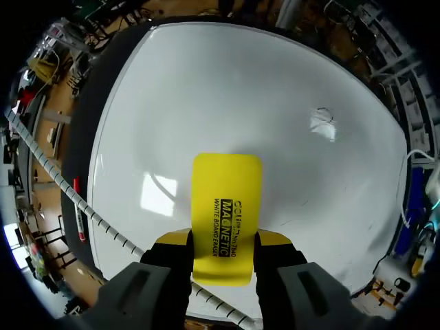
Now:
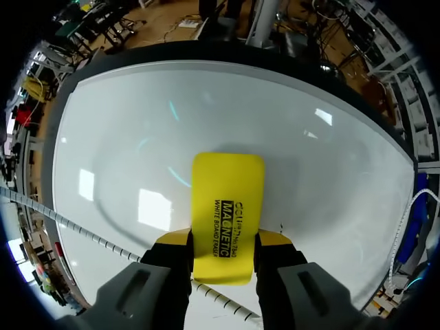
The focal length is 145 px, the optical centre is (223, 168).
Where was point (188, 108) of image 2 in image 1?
[279, 53]
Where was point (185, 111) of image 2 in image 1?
[278, 53]
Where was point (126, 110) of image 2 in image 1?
[236, 43]
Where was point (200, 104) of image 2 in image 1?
[284, 53]
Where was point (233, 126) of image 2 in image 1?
[302, 66]
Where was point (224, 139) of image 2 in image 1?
[299, 69]
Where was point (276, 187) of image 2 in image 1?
[325, 95]
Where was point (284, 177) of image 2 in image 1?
[327, 92]
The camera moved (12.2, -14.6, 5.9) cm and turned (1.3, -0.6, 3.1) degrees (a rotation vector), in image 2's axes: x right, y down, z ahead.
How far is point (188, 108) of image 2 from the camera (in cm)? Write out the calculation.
Same point in image 1: (279, 53)
Lens distortion: too large to triangulate
Depth ≈ 12.5 cm
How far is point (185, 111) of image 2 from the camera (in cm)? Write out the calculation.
Same point in image 1: (278, 53)
Lens distortion: too large to triangulate
Depth ≈ 12.5 cm
